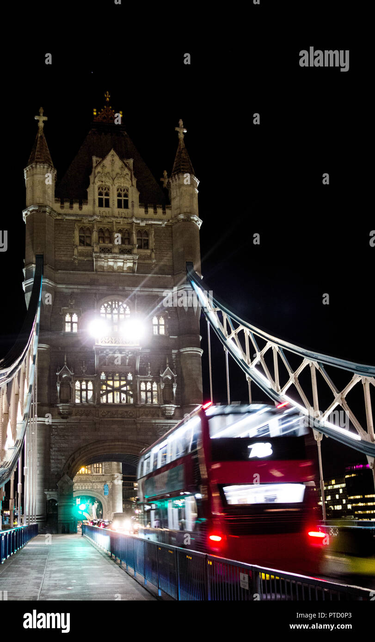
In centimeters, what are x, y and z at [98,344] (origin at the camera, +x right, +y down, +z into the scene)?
(-546, 143, 4019)

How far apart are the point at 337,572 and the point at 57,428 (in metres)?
28.1

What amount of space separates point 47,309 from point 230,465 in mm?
29367

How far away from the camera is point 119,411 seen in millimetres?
39969

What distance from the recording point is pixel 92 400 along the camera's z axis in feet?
131

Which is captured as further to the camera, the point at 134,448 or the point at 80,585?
the point at 134,448

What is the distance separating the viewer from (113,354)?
40.6 m

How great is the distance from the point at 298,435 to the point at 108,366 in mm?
28175

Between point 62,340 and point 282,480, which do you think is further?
point 62,340

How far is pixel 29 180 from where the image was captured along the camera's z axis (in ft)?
142

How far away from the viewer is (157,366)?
41.0 meters

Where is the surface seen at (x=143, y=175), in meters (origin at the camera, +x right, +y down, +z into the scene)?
(-3.16, -10.49, 47.25)

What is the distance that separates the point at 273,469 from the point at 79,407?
92.3 ft

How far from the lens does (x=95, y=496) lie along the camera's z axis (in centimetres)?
6869

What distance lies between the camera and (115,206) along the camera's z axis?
144 feet

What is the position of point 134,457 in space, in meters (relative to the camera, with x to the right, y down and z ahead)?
(-3.35, 8.72, 41.81)

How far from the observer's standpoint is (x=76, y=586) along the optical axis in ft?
36.3

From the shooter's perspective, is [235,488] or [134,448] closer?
[235,488]

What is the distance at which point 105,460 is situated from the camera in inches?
1719

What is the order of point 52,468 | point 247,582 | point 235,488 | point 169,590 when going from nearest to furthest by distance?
point 247,582, point 169,590, point 235,488, point 52,468

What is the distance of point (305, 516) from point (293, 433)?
161 cm

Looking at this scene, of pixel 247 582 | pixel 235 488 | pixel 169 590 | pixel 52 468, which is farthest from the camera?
pixel 52 468

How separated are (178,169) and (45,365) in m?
16.7
